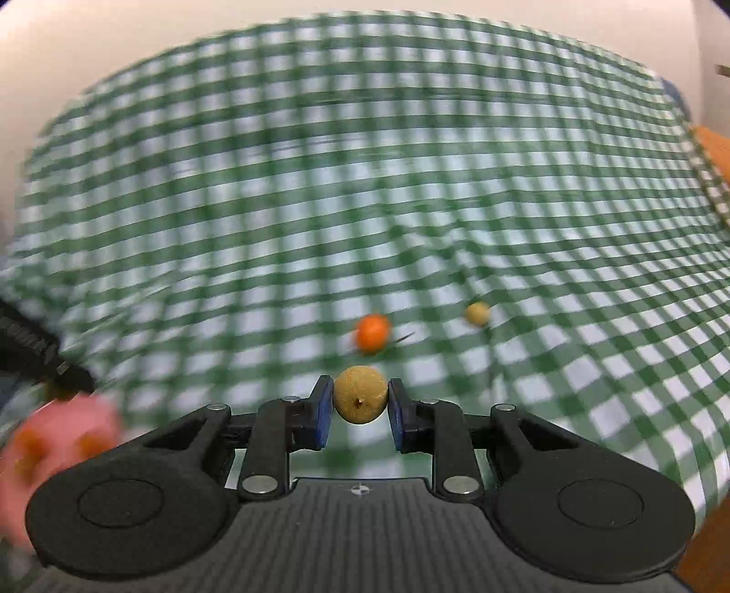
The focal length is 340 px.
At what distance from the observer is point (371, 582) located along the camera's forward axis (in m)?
0.035

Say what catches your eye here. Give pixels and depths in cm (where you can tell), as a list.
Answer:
- orange fruit (373,332): 34.5 cm
- pink plate (59,438)
- small tan fruit (478,313): 37.4 cm

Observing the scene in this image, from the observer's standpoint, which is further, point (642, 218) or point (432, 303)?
point (642, 218)

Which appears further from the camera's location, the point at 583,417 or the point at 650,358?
the point at 650,358

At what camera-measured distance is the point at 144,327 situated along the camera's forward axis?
41.6cm

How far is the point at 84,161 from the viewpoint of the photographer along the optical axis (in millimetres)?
448

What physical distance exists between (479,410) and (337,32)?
2.143ft

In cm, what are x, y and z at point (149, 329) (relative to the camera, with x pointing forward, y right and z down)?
(41.4, -29.8, 3.3)

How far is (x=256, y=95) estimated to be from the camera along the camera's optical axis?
49.9cm

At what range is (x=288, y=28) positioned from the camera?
468 millimetres

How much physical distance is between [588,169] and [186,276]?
80.9 cm

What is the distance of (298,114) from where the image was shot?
527 mm

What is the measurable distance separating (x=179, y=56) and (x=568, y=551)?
749 millimetres

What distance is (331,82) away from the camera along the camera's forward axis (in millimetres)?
518

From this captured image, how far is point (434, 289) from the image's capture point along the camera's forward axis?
17.10 inches

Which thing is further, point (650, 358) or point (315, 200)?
point (315, 200)

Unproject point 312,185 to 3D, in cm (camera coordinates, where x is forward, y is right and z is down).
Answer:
(56.3, -8.5, -20.8)

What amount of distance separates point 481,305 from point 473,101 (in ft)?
1.489
